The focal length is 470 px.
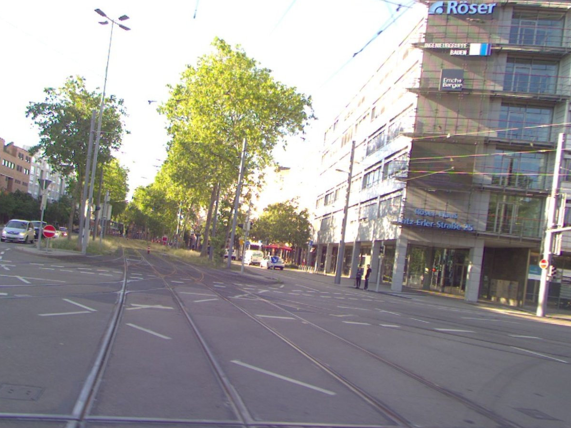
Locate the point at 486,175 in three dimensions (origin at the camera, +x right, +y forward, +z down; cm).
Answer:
(1457, 3682, -258)

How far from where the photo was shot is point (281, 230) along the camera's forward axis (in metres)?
63.9

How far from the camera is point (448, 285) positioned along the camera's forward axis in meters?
51.4

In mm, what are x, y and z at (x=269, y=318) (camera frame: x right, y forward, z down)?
(-420, 11527, 2479)

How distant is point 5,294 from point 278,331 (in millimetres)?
5700

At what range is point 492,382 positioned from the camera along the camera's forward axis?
758 cm

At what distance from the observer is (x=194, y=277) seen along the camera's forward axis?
72.2 feet

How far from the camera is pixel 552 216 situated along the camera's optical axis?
32.9 meters

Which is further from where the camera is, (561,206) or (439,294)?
(439,294)

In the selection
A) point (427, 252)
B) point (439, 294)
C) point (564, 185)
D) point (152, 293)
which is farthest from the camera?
point (427, 252)

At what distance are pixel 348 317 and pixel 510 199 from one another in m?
28.5

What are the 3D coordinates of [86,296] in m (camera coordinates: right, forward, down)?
(-4.64, 10.48, 1.85)

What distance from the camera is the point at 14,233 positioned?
101 feet

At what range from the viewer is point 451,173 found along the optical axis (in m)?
35.9

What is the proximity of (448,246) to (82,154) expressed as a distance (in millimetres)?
29273

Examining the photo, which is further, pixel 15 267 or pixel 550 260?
pixel 550 260

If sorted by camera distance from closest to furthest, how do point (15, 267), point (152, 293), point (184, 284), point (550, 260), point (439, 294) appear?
point (152, 293) → point (15, 267) → point (184, 284) → point (550, 260) → point (439, 294)

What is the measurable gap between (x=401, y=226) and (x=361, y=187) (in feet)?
43.2

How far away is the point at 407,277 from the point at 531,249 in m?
9.20

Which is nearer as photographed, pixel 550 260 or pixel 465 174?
pixel 550 260

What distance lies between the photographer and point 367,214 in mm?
46640

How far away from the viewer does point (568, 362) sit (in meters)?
11.4

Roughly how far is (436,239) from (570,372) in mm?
27598
